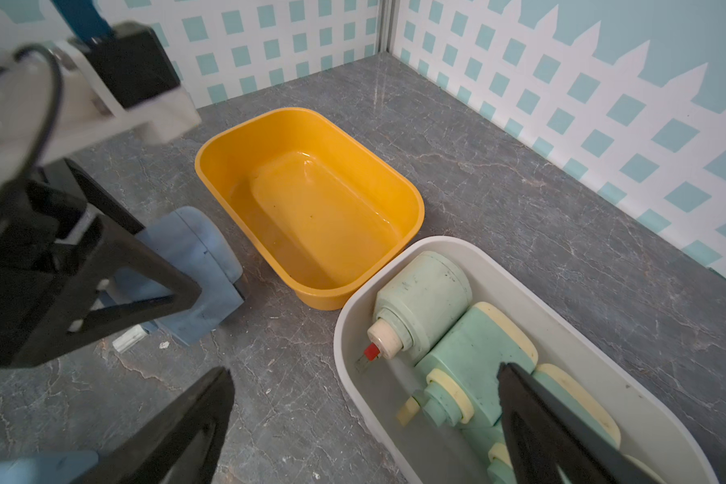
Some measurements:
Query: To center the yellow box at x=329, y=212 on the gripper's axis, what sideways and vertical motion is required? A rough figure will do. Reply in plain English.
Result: The sideways and vertical offset from the gripper's axis to the yellow box at x=329, y=212 is 4 cm left and 4 cm down.
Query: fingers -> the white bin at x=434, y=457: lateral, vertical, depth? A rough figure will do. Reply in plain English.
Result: Measured from the fingertips in the gripper frame, the white bin lies 6 cm right, 16 cm down and 6 cm forward.
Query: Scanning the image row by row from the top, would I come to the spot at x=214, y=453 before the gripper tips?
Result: No.
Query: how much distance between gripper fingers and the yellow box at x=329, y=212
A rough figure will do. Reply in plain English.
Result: The gap between the jaw tips and the yellow box is about 26 cm.
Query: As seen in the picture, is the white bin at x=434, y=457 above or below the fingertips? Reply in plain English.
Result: In the picture, the white bin at x=434, y=457 is below the fingertips.
